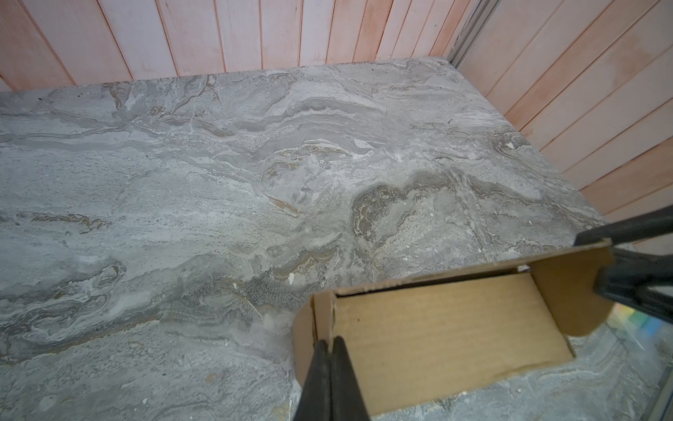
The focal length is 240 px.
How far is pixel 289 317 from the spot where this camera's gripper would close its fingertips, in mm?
174

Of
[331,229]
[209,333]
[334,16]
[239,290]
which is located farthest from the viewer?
[334,16]

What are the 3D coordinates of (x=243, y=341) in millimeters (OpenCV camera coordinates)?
(-87, 118, 236)

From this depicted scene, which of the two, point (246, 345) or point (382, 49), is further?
point (382, 49)

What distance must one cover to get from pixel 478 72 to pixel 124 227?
2.687ft

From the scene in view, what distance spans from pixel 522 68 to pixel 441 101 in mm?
224

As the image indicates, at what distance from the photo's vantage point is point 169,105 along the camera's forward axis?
35.8 cm

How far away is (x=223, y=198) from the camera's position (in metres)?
0.304

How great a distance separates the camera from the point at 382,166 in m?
0.393

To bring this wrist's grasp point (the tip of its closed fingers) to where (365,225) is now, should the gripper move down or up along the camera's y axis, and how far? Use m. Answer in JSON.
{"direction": "up", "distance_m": 0.037}

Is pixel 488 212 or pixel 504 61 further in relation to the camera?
pixel 504 61

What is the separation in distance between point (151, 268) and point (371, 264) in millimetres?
249

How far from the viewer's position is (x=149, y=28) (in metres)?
0.336

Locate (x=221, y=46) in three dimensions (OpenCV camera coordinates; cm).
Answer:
(-18.2, -26.2, 39.2)

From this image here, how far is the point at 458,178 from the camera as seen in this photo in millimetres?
421

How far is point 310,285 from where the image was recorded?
27.6 centimetres

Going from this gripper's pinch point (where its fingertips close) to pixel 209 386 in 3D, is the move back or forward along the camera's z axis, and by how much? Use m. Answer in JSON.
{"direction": "forward", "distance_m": 0.119}

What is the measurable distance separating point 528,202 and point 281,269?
1.502 feet

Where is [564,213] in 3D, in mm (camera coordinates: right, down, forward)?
(439, -3, 441)

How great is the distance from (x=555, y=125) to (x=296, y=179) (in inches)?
24.04

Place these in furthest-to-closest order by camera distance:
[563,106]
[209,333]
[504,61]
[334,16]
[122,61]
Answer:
[504,61] > [563,106] > [334,16] > [122,61] > [209,333]

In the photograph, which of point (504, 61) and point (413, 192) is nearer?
point (413, 192)

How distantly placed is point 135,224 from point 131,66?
0.252 m

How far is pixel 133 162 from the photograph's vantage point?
30.2 centimetres

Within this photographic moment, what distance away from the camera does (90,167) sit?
287 mm

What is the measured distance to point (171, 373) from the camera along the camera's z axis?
213 mm

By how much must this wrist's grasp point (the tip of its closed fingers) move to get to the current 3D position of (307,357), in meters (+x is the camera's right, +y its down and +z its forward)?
(-0.017, 0.049, 0.081)
